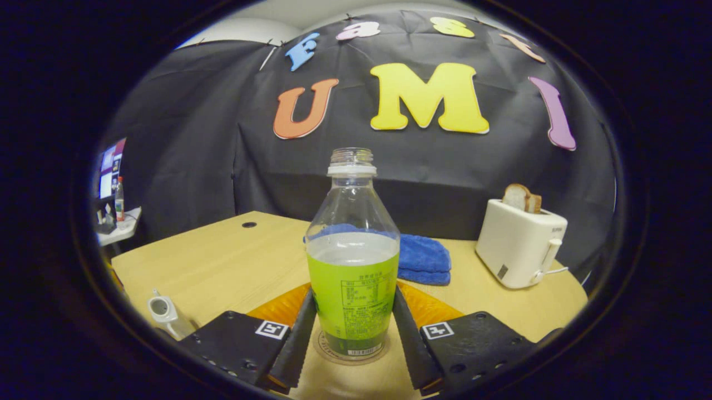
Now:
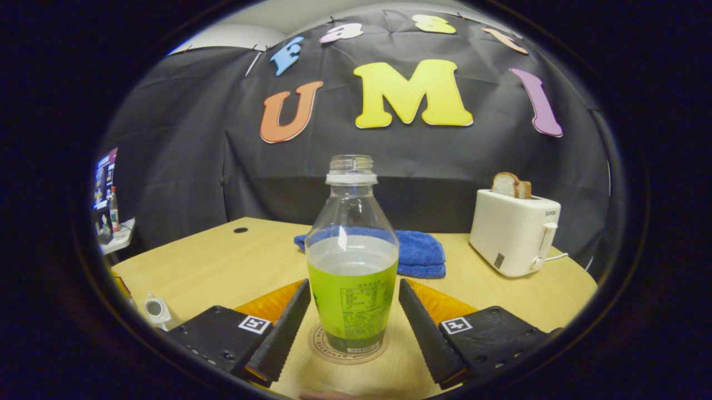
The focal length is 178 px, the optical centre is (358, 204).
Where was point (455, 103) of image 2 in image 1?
[472, 110]
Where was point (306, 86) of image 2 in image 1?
[321, 83]
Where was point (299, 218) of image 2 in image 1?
[309, 216]
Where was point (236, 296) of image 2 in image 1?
[244, 294]
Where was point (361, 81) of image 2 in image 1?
[378, 82]
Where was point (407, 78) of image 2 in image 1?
[425, 80]
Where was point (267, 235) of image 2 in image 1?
[275, 231]
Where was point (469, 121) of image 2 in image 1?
[485, 129]
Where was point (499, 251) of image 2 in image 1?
[504, 263]
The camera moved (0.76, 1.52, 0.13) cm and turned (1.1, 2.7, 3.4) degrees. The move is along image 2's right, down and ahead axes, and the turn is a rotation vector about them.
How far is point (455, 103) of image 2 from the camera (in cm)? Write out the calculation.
Same point in image 1: (472, 110)
Lens distortion: too large to triangulate
Estimated depth ~ 37.8 cm
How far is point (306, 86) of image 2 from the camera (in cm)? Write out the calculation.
Same point in image 1: (321, 83)
Lens distortion: too large to triangulate
Estimated depth ~ 57.1 cm
